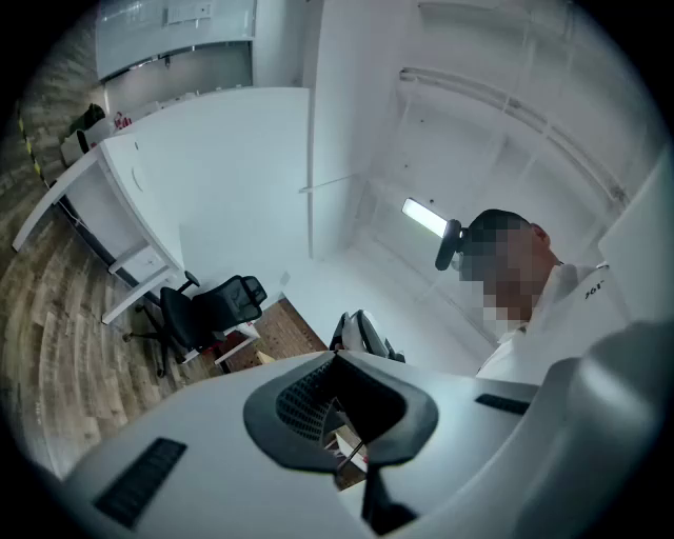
Depth reading at the spot at pixel [403, 195]? Reply in plain English. Answer: I'd say 2.23 m.
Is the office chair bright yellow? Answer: No, it's black.
Which of the two, the black chair at [216, 306] or the spot at pixel [451, 312], is further from the camera? Reply in plain English. Answer: The more distant is the spot at pixel [451, 312].
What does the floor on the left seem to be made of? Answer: It seems to be made of wood or wood-look planks.
So which is further, the spot at pixel [264, 220] or the spot at pixel [354, 180]? Reply in plain English. Answer: The spot at pixel [354, 180] is deeper.
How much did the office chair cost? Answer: I can't tell the chair's price from the photo.
please estimate depth for the spot at pixel [272, 210]
Reply in plain English. Answer: That's 1.73 m.
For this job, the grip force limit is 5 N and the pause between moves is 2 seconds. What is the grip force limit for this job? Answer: The grip force limit is 5 N.
